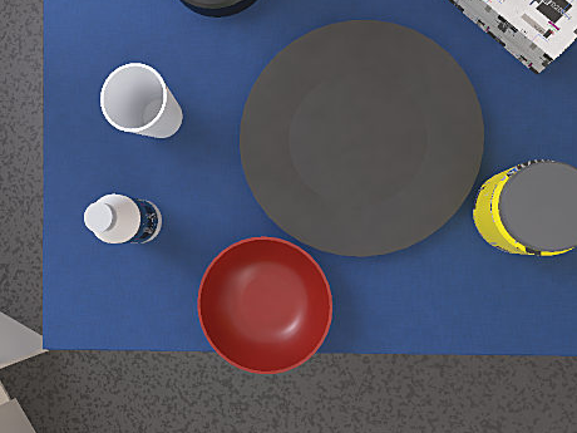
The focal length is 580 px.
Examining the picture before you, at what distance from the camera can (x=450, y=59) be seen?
64.6 centimetres

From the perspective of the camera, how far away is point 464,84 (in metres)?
0.64

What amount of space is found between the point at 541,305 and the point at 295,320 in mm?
260

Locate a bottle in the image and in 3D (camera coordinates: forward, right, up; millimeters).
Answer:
[123,220], at (581, -171, -4)

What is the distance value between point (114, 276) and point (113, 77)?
9.47 inches

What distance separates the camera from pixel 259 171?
26.06 inches

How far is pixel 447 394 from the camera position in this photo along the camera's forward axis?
1.39m

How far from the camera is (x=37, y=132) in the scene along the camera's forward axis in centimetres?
150.8

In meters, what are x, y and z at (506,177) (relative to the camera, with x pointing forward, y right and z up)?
(0.565, 0.202, 0.037)

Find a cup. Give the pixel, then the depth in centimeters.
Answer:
(139, 102), 66.8 centimeters

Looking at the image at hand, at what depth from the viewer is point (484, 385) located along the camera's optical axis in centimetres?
138.5

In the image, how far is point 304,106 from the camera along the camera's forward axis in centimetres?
67.0

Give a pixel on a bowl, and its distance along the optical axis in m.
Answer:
(265, 305), 0.665 m

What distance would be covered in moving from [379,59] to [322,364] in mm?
926

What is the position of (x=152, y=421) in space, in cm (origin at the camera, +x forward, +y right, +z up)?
(144.8, -34.7, -51.7)

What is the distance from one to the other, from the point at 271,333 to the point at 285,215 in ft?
0.44

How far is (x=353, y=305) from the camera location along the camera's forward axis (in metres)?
0.66
